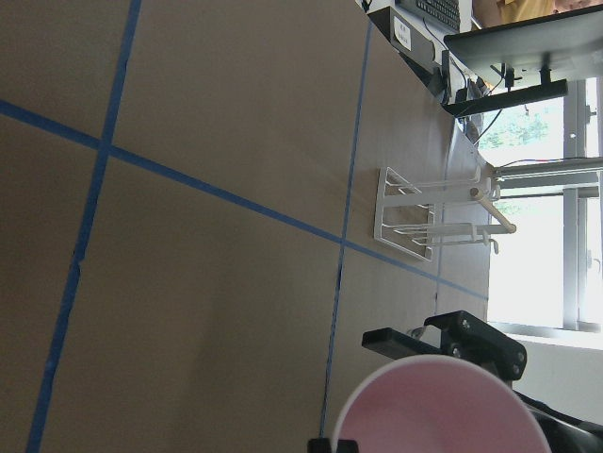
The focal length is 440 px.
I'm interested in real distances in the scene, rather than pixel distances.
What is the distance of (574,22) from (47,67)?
908mm

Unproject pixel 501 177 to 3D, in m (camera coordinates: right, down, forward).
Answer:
(0.609, -0.156, 1.336)

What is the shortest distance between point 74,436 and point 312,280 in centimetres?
34.3

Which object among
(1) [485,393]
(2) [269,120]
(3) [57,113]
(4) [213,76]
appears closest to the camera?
(1) [485,393]

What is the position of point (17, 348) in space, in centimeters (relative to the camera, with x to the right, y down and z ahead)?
(-21.4, 9.0, 32.8)

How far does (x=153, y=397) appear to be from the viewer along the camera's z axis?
417 millimetres

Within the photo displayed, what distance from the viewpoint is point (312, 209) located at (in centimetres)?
62.3

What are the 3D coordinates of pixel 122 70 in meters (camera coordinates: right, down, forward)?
(-0.164, -0.145, 0.399)

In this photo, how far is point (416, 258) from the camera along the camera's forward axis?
0.901 meters

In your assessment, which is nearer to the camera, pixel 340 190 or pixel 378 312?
pixel 340 190

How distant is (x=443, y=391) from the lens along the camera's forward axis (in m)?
0.241

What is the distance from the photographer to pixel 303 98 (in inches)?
24.08

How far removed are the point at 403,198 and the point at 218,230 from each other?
0.372 metres

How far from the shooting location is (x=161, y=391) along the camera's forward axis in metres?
0.425

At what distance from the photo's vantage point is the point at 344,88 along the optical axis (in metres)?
0.696

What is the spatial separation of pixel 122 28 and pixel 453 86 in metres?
1.165

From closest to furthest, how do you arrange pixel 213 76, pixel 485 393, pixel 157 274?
1. pixel 485 393
2. pixel 157 274
3. pixel 213 76

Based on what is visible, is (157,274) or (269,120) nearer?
(157,274)

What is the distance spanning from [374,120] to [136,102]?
46.5 cm

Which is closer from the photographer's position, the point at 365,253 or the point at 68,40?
the point at 68,40

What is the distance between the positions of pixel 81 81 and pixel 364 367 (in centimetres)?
58.0

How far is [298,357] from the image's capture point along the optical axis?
1.939ft

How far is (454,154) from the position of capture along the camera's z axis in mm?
1092
